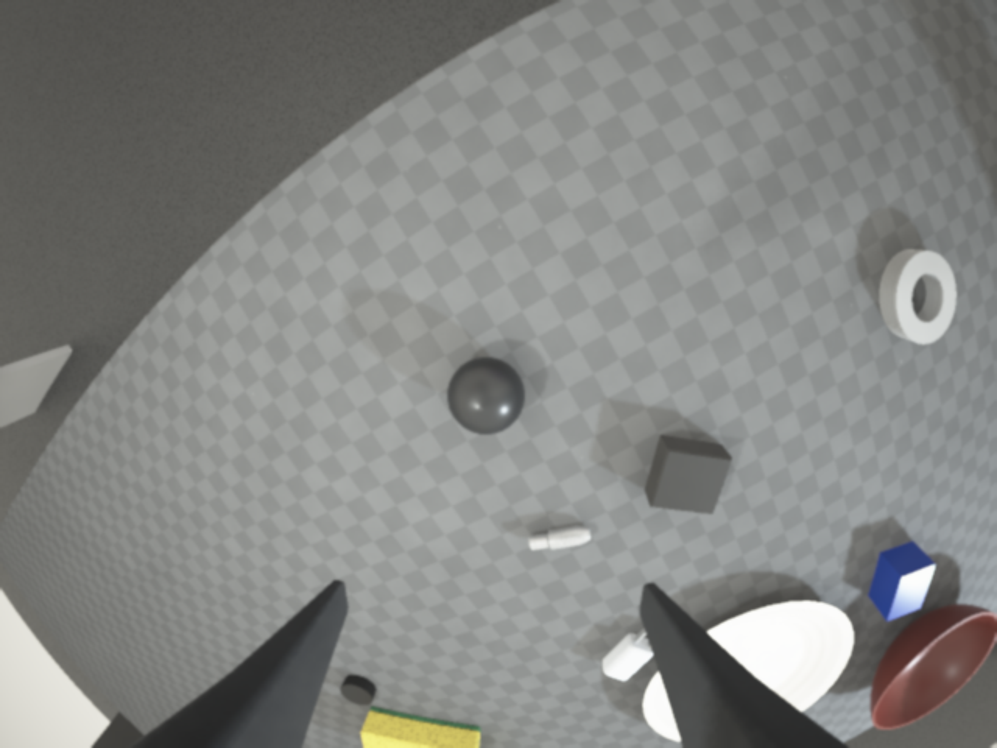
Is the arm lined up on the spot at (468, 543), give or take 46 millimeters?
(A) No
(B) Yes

(A) No

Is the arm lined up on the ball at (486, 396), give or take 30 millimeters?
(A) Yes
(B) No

(A) Yes

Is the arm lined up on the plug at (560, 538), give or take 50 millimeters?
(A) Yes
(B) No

(B) No

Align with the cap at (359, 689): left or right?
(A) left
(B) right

(A) left

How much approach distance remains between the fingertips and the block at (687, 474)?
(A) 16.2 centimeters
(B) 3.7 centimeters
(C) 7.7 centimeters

(A) 16.2 centimeters

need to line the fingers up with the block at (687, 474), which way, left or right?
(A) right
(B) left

(A) right

